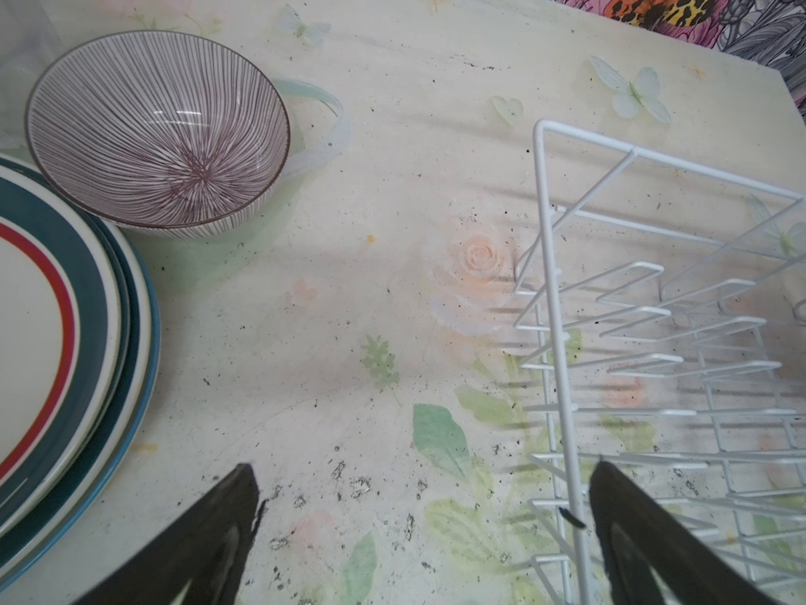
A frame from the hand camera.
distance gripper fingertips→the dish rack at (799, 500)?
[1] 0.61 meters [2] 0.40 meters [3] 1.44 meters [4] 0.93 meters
2
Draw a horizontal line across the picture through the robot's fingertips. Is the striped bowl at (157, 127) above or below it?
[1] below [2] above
2
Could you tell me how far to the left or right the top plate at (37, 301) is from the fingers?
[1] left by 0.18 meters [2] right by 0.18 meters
1
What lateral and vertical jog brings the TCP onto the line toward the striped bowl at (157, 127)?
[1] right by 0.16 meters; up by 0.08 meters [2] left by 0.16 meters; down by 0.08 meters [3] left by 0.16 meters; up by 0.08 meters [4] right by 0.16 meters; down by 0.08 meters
3
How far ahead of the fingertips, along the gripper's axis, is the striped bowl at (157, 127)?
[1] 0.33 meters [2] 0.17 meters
2
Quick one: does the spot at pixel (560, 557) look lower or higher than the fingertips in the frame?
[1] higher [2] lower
2
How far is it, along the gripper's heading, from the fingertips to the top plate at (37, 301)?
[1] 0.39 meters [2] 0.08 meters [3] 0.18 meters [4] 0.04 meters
2
